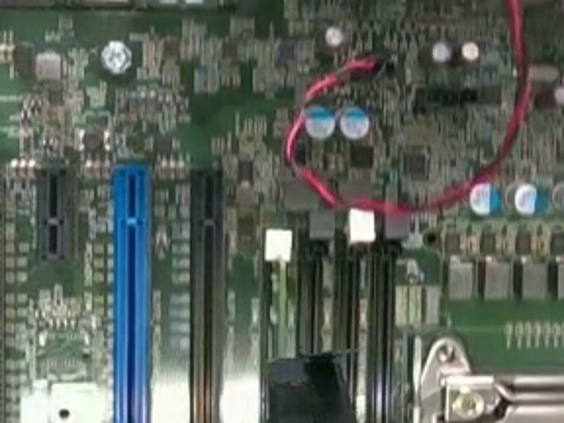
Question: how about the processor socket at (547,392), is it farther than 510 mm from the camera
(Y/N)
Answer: N

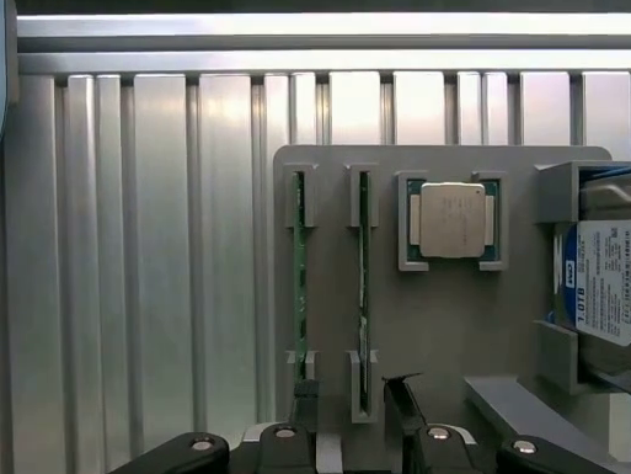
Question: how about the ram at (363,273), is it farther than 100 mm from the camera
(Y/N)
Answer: Y

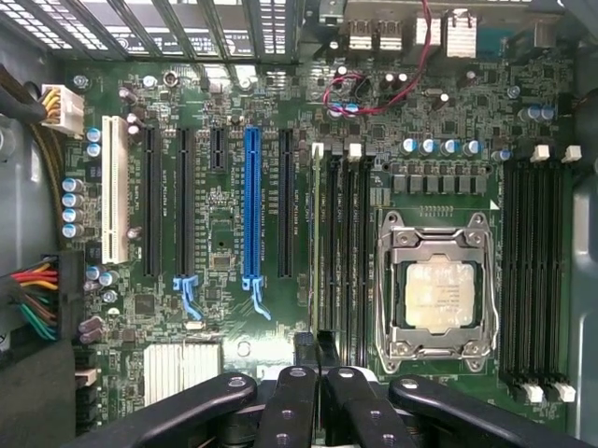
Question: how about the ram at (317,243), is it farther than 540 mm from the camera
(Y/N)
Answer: N

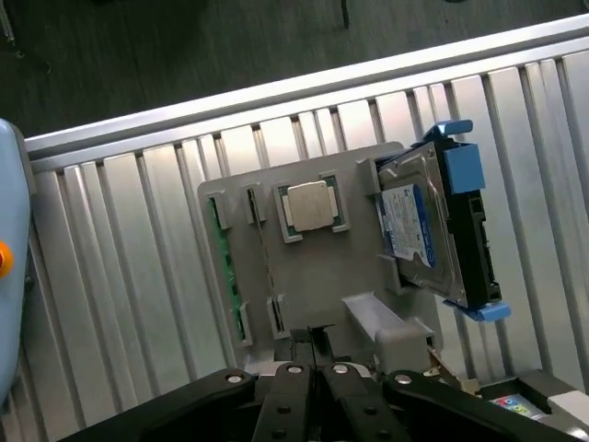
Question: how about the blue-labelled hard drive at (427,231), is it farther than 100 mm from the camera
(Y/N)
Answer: Y

